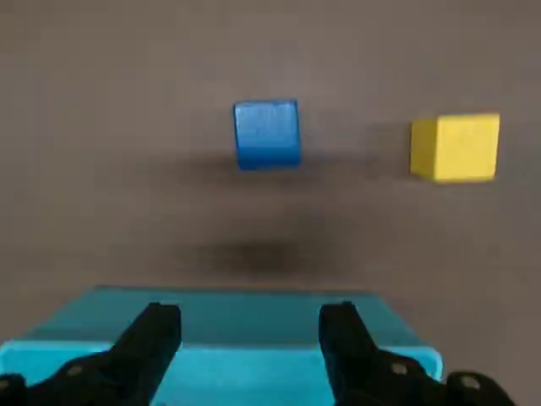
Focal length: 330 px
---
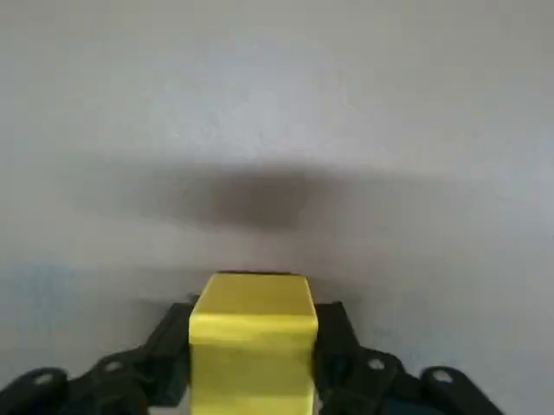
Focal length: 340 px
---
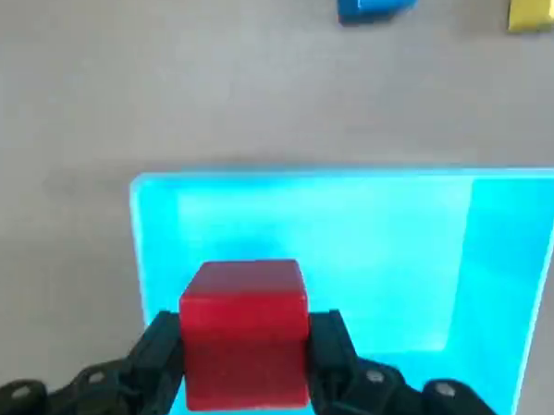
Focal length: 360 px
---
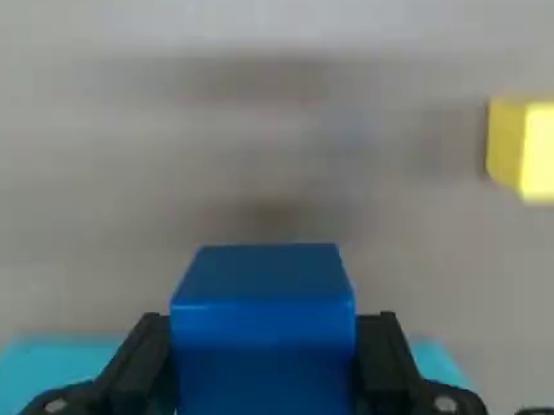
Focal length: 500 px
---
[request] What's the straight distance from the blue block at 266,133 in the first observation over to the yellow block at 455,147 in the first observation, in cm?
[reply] ~14.8 centimetres.
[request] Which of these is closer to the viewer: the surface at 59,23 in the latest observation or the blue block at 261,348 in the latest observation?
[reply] The blue block at 261,348 in the latest observation.
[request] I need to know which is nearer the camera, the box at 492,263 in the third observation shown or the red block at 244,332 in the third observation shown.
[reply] The red block.
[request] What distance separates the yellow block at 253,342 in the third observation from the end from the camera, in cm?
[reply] ~12.0 centimetres.
